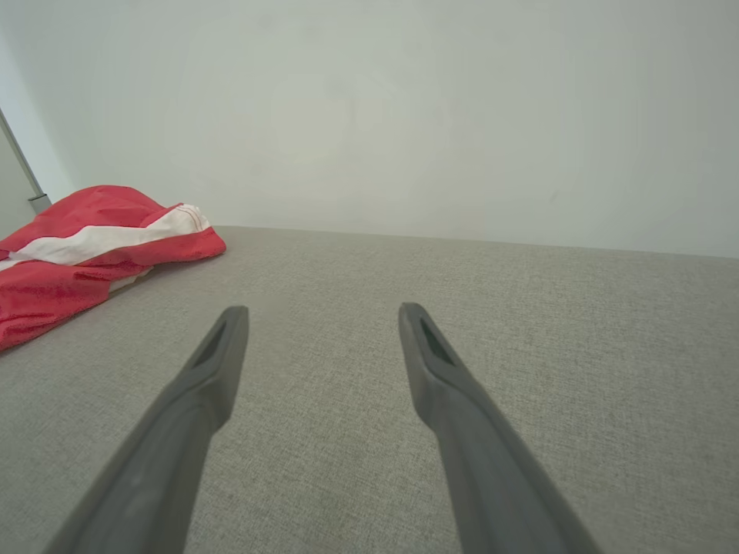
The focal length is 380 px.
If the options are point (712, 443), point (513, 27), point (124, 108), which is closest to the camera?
point (712, 443)

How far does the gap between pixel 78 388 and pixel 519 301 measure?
0.333 metres

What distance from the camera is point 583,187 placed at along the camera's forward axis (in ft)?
1.638

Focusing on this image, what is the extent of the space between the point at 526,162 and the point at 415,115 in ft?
0.529

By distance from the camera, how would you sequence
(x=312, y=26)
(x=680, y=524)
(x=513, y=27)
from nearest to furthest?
(x=680, y=524) < (x=513, y=27) < (x=312, y=26)

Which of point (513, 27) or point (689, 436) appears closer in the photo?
point (689, 436)

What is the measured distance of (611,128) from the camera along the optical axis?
0.463m

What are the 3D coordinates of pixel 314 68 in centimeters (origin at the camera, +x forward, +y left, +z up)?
(56.9, 8.1, 30.7)

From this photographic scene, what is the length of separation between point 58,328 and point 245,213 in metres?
0.459

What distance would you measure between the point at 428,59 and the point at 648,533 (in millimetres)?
526

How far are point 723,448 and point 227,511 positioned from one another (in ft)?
0.748

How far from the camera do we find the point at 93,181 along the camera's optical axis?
92.9 centimetres

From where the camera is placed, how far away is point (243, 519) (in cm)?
16.3

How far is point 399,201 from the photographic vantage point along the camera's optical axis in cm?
60.8

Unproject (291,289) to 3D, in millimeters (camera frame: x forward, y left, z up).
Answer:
(335, 70, -11)

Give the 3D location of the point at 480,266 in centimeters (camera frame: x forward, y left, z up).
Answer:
(34.1, -9.8, 0.9)

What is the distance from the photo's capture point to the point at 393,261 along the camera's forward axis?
1.209ft

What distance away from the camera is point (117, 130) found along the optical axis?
80.5 cm

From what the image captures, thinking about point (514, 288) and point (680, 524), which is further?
point (514, 288)

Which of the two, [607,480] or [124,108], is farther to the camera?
[124,108]

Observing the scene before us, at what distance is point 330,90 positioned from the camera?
1.886 feet

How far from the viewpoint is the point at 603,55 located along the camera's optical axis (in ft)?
1.433

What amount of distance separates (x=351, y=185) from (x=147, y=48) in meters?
0.462
